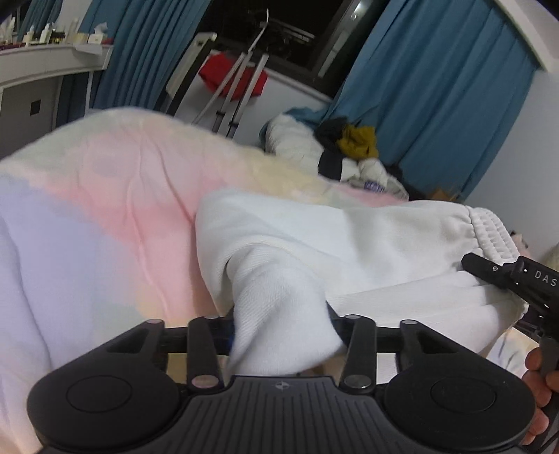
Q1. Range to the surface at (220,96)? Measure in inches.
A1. approximately 49.6 in

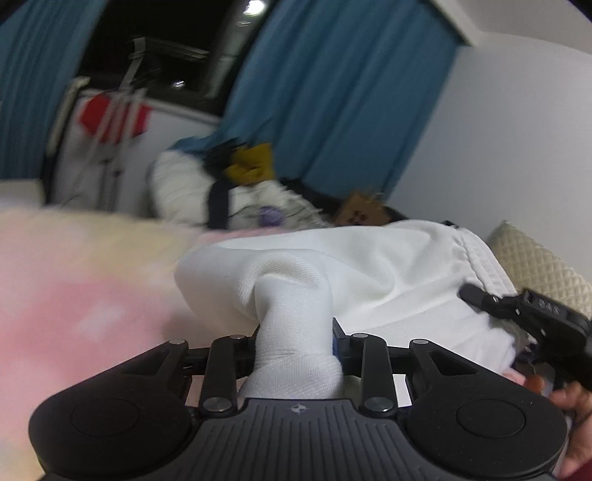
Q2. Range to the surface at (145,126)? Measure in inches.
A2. approximately 46.7 in

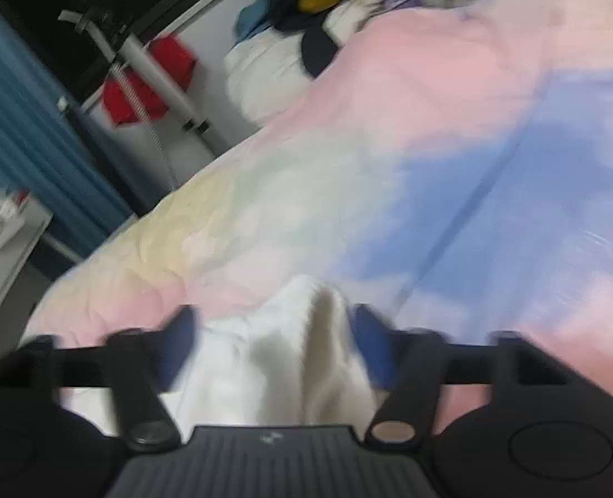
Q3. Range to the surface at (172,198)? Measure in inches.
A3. approximately 26.1 in

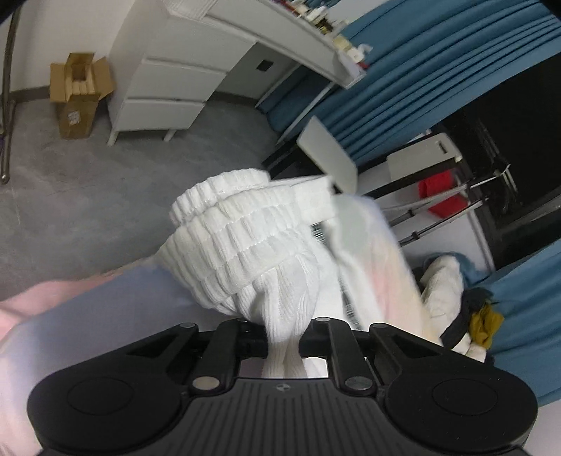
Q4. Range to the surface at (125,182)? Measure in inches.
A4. approximately 34.2 in

